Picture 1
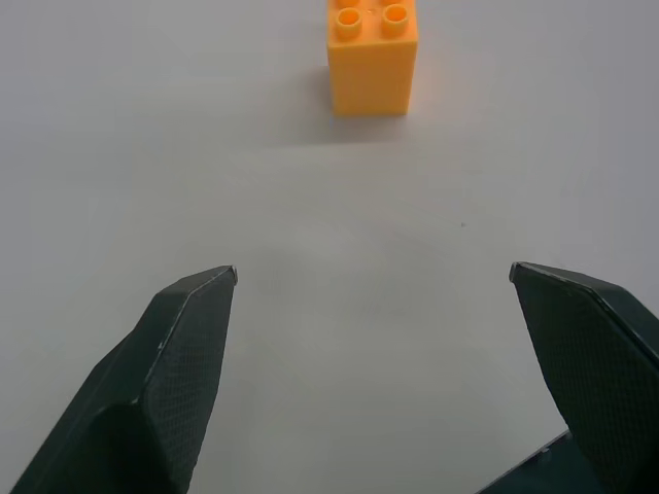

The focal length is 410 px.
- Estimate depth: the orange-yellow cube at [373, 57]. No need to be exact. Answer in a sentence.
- Along the camera's viewing axis, the orange-yellow cube at [373, 57] is 14 cm out.
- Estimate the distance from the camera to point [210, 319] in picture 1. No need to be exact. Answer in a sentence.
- The camera is separated from point [210, 319] in picture 1 by 8 cm.
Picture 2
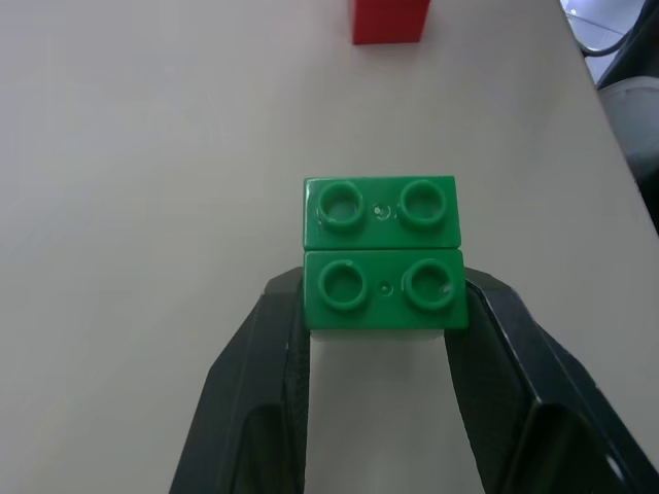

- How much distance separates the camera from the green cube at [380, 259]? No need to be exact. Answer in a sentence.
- The distance between the lens and the green cube at [380, 259] is 8 cm.
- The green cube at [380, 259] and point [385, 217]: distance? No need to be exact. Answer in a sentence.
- Measured point to point, the green cube at [380, 259] and point [385, 217] are 1 cm apart.
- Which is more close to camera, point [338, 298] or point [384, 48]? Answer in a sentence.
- The nearer to the camera, of point [338, 298] and point [384, 48], is point [338, 298].
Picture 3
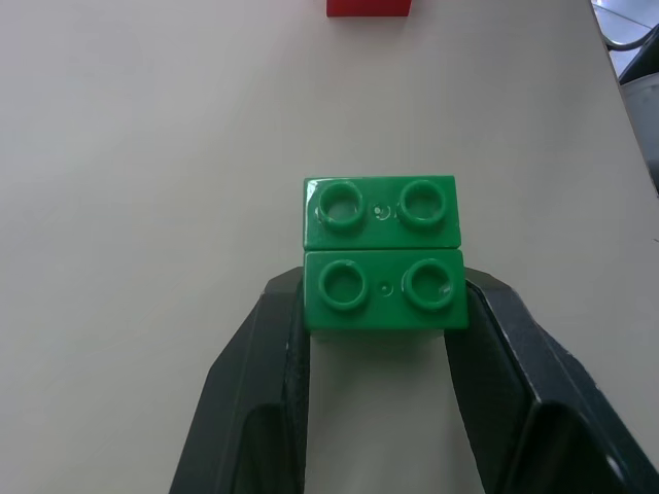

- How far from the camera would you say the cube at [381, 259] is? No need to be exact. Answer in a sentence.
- The distance between the lens and the cube at [381, 259] is 8 cm.
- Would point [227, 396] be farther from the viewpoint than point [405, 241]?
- No.
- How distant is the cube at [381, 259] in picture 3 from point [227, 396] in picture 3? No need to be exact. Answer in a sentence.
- As the crow flies, point [227, 396] in picture 3 to the cube at [381, 259] in picture 3 is 4 cm.
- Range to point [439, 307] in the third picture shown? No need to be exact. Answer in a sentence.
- The camera's distance to point [439, 307] in the third picture shown comes out to 8 cm.
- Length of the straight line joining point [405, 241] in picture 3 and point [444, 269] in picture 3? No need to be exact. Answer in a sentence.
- Point [405, 241] in picture 3 and point [444, 269] in picture 3 are 1 cm apart.
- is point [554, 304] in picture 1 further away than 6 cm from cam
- Yes.
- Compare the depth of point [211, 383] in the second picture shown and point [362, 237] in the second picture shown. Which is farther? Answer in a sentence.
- Measured from the camera, the farther of point [211, 383] in the second picture shown and point [362, 237] in the second picture shown is point [362, 237] in the second picture shown.
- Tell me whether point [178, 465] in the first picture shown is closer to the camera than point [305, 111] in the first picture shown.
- Yes.
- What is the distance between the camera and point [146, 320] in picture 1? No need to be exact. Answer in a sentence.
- Relative to the camera, point [146, 320] in picture 1 sits at a depth of 7 cm.
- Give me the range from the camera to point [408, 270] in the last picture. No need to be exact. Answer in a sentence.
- From the look of it, point [408, 270] in the last picture is 8 cm from the camera.
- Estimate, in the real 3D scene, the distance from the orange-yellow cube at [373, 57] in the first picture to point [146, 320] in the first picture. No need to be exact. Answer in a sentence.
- A straight line from the orange-yellow cube at [373, 57] in the first picture to point [146, 320] in the first picture would be 12 cm long.
